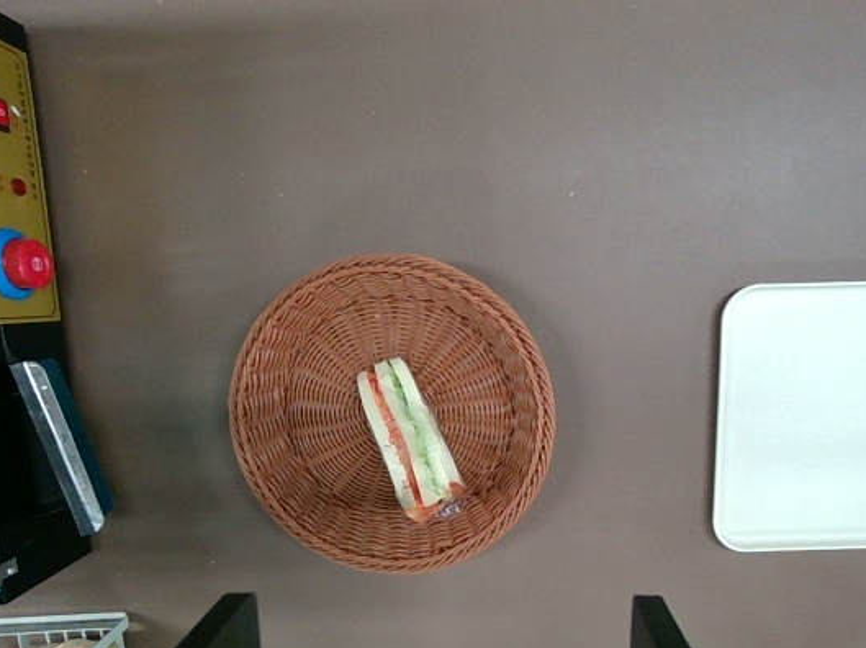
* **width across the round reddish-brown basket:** 29.2 cm
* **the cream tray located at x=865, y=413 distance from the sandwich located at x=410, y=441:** 43.8 cm
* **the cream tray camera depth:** 61.3 cm
